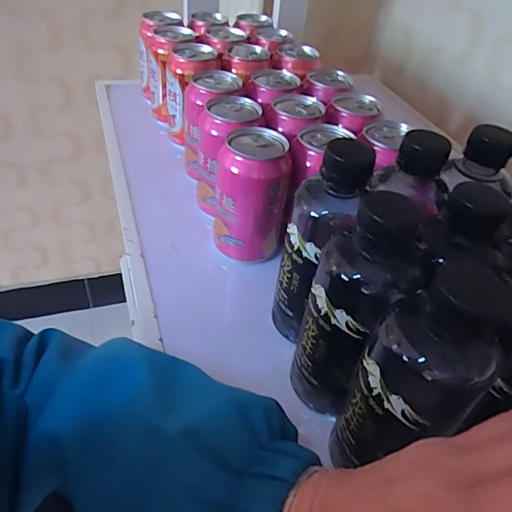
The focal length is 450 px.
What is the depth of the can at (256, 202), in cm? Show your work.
Opposite edges: (257, 126), (245, 261)
Real size: about 12.4 cm
Size in pixels = sqrt((257 - 245)^2 + (261 - 126)^2) = 136 px
Distance from the camera = focal length * real size / size in pixels = 450 * 12.4 / 136 = 41.0 cm
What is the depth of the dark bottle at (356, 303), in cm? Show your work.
Opposite edges: (407, 196), (297, 396)
Real size: about 14.6 cm
Size in pixels = sqrt((407 - 297)^2 + (396 - 196)^2) = 228 px
Distance from the camera = focal length * real size / size in pixels = 450 * 14.6 / 228 = 28.8 cm
